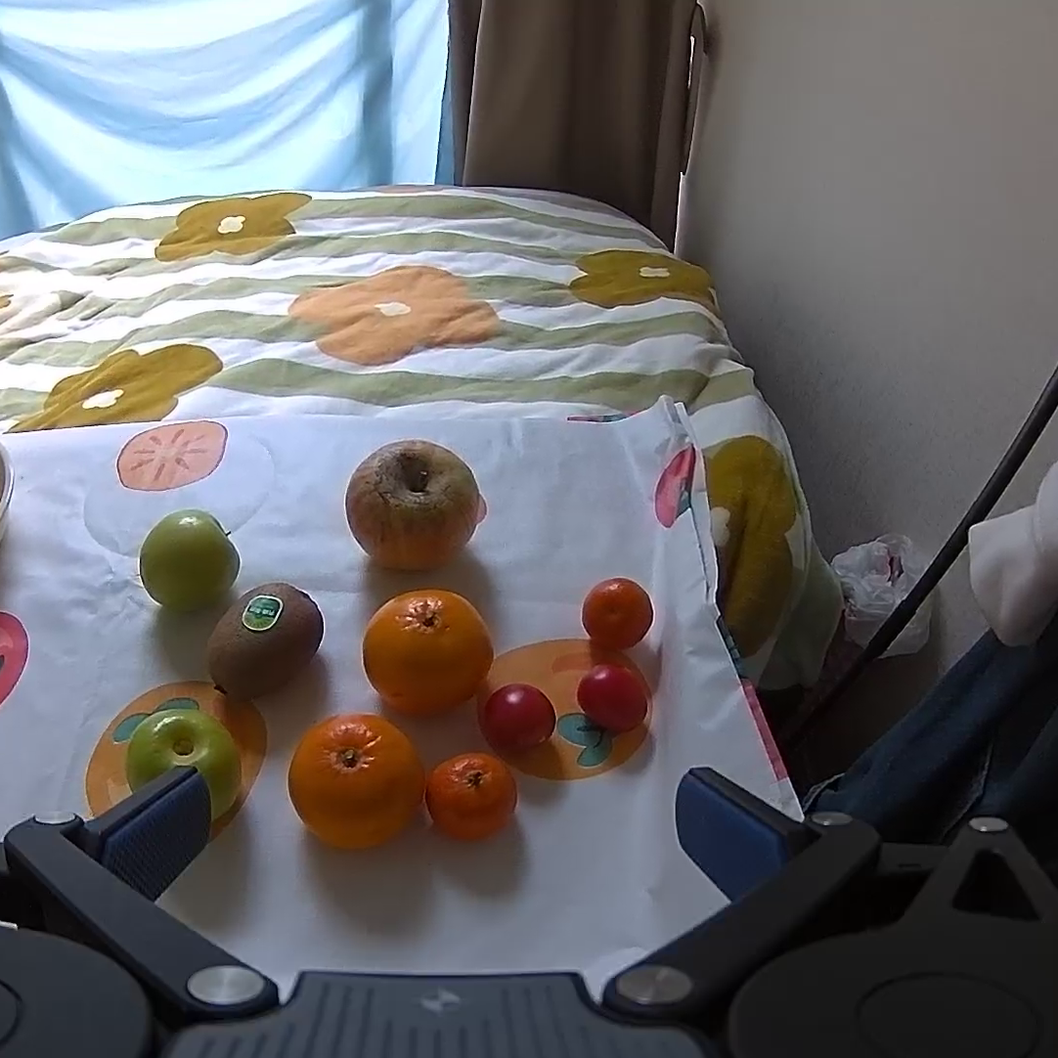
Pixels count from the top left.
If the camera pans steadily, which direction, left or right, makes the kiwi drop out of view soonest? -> right
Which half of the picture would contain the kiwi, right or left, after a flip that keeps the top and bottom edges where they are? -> right
